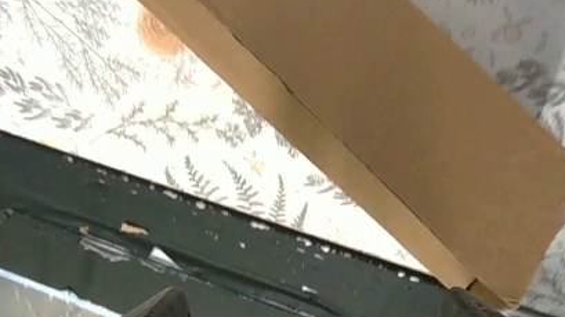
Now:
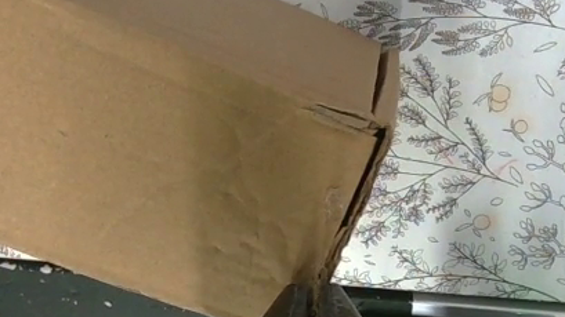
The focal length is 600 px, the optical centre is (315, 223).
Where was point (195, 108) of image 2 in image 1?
[462, 130]
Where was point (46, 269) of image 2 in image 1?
[200, 205]
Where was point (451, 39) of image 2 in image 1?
out of view
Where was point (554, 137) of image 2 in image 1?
out of view
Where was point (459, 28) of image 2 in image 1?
out of view
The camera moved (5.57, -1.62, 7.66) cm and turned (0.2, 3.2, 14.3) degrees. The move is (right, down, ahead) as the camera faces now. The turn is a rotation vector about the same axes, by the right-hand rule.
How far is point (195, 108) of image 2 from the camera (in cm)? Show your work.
In image 1: (462, 130)
Lens distortion: small
Corrected for the turn = (462, 130) rotated by (-0.2, -3.2, -14.3) degrees = (400, 104)
Disparity in x = 400 - 195 = 205 px
Pixels from centre = 400 - 315 = 85 px
Depth = (focal length × move right - pixels from centre × move ahead) / disparity = (600 × 5.57 - 85 × 7.66) / 205 = (3342 - 651.1) / 205 = 2690.9 / 205 = 13.1 cm
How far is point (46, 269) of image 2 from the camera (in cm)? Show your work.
In image 1: (200, 205)
Lens distortion: small
Corrected for the turn = (200, 205) rotated by (-0.2, -3.2, -14.3) degrees = (165, 240)
Disparity in x = 165 - 46 = 119 px
Pixels from centre = 165 - 315 = -150 px
Depth = (focal length × move right - pixels from centre × move ahead) / disparity = (600 × 5.57 - (-150) × 7.66) / 119 = (3342 - (-1149)) / 119 = 4491 / 119 = 37.7 cm
